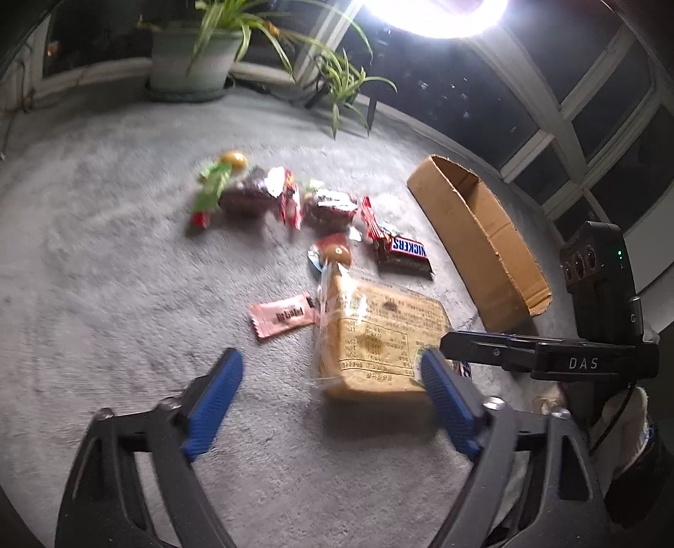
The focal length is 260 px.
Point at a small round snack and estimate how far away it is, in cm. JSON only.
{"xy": [232, 157], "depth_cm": 21.4}
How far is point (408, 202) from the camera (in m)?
0.341
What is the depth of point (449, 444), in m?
0.174
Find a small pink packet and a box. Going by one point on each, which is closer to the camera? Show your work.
Small pink packet: at (272, 318), depth: about 17.2 cm
Box: at (509, 288), depth: about 23.8 cm
Depths: 17.2 < 23.8
Answer: small pink packet
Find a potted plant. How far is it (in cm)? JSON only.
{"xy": [338, 82], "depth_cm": 30.8}
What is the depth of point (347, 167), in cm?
31.9
